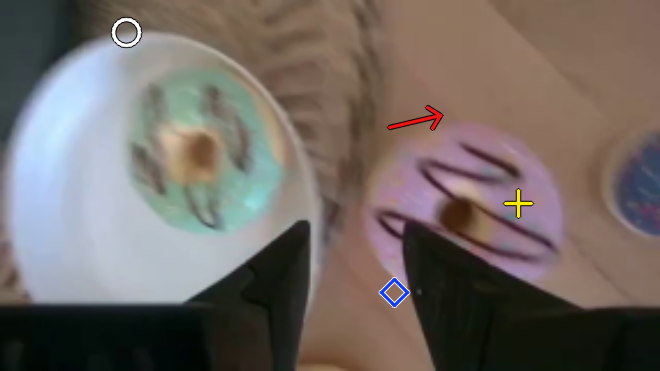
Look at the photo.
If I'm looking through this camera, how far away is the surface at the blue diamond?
Roughly 178mm
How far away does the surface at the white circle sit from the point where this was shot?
Roughly 201mm
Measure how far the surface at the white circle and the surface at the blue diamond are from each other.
Roughly 219mm
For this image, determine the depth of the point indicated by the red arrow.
Roughly 165mm
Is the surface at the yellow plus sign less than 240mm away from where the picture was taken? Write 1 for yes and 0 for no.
1
